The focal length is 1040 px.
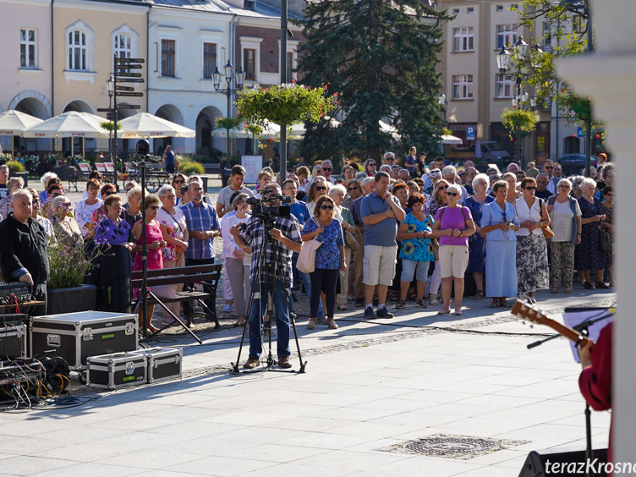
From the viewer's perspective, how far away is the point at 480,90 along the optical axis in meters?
70.1

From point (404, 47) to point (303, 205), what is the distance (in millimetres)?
29172

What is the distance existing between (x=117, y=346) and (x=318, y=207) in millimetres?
3560

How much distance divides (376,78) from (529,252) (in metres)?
27.7

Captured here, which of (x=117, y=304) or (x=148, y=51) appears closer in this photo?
(x=117, y=304)

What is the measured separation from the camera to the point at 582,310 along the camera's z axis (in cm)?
468

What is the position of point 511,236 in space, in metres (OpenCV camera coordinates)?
(2.80, -0.03, 15.14)

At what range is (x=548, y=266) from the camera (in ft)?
55.1

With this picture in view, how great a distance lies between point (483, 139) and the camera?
2749 inches

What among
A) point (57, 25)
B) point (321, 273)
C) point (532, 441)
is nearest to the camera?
point (532, 441)

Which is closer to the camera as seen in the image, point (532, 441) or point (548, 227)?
point (532, 441)

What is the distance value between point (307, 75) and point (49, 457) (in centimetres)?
3701

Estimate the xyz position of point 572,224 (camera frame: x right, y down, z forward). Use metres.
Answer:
(4.11, -0.23, 16.88)

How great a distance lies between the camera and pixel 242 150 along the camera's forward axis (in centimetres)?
6103

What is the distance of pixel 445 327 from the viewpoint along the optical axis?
13439 millimetres

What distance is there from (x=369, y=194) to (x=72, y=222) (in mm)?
4052

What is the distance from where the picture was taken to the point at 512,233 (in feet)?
49.8

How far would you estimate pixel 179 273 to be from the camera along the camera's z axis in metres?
12.5

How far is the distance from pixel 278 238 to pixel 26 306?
8.31 ft

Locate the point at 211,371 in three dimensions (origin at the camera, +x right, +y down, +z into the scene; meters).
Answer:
(-1.09, 1.36, 10.64)

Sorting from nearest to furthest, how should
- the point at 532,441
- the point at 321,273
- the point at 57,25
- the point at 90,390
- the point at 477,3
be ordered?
1. the point at 532,441
2. the point at 90,390
3. the point at 321,273
4. the point at 57,25
5. the point at 477,3

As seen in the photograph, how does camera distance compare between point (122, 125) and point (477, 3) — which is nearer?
point (122, 125)

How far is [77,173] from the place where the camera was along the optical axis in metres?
41.7
